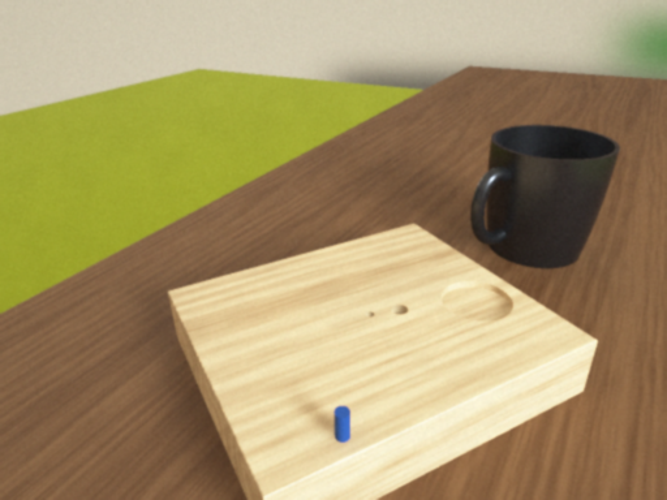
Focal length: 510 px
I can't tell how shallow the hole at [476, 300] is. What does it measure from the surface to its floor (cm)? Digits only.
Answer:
0.4
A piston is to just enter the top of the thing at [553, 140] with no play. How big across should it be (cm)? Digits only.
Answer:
8.5
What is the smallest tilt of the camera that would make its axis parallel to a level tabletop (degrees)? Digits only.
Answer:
29
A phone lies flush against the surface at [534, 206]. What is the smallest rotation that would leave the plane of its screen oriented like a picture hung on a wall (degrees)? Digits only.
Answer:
4
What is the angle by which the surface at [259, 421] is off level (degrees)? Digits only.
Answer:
0
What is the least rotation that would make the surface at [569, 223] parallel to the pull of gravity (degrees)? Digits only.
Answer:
6
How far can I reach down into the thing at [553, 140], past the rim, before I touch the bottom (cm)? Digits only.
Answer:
8.8
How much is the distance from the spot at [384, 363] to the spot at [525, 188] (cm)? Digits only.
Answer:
18.9
